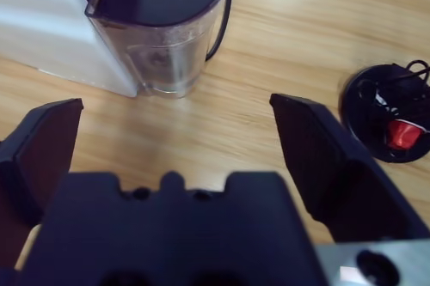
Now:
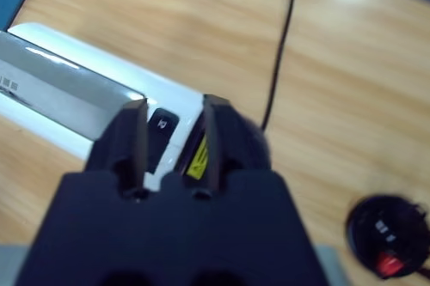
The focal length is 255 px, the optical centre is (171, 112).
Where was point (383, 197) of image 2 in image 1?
[374, 68]
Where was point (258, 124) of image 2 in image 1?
[219, 13]
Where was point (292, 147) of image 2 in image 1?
[263, 32]
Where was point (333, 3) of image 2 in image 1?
out of view
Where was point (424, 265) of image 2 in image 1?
out of view
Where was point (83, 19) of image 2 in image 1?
out of view
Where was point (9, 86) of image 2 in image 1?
out of view
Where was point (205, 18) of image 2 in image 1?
out of view
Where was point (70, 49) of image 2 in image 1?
out of view
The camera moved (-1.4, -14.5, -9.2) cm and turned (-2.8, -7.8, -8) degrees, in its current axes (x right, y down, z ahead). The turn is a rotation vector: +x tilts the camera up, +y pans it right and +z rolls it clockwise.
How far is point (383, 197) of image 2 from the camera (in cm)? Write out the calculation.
In image 1: (374, 68)
Lens distortion: small
Corrected for the turn = (374, 68) rotated by (2.8, 7.8, 8) degrees = (446, 84)
Shift in y = 84 − 197 = -113 px
Pixels from centre = 84 − 112 = -28 px
Depth = (focal length × move down − pixels from centre × move ahead) / shift = (255 × (-14.5) − (-28) × (-9.2)) / (-113) = (-3697.5 − 257.6) / (-113) = -3955.1 / (-113) = 35.0 cm
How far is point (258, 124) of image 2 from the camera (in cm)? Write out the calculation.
In image 1: (219, 13)
Lens distortion: small
Corrected for the turn = (219, 13) rotated by (2.8, 7.8, 8) degrees = (273, 5)
Shift in y = 5 − 124 = -119 px
Pixels from centre = 5 − 112 = -107 px
Depth = (focal length × move down − pixels from centre × move ahead) / shift = (255 × (-14.5) − (-107) × (-9.2)) / (-119) = (-3697.5 − 984.4) / (-119) = -4681.9 / (-119) = 39.3 cm
